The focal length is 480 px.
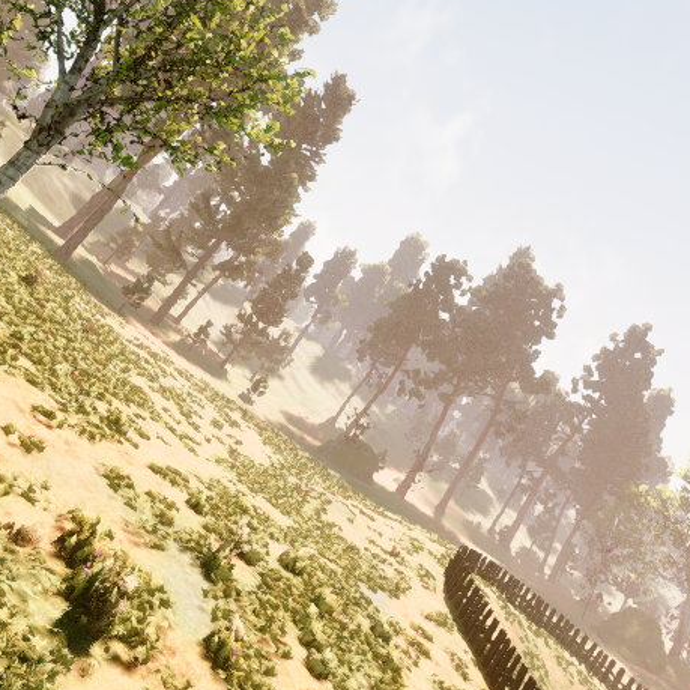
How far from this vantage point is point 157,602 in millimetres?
6967

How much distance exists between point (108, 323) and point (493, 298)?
51.9 m

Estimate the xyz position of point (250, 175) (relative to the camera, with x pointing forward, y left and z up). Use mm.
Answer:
(46531, 9249, 16966)

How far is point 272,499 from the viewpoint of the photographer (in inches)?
769

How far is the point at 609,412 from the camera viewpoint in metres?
75.4

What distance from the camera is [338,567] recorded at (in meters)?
15.7

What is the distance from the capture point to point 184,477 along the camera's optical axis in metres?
13.4

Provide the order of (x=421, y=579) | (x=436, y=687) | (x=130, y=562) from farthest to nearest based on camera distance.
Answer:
(x=421, y=579) → (x=436, y=687) → (x=130, y=562)

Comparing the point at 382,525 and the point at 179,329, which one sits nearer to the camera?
the point at 382,525

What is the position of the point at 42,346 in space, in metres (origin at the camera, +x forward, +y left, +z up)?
(13.96, 8.42, 0.05)

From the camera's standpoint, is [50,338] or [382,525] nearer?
[50,338]

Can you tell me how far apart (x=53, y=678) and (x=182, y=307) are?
233ft

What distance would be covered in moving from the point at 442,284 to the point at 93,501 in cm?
6149

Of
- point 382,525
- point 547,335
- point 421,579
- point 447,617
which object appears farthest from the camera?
point 547,335

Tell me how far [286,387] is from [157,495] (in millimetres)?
70414

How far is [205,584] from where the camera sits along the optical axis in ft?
27.8

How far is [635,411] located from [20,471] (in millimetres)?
82069

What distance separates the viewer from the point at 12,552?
19.8 ft

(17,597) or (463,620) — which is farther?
(463,620)

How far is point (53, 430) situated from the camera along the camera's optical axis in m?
9.52

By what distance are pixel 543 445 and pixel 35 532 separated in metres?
81.9

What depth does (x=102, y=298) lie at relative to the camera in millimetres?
35792

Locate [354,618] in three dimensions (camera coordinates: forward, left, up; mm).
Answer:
(11528, -248, -6088)
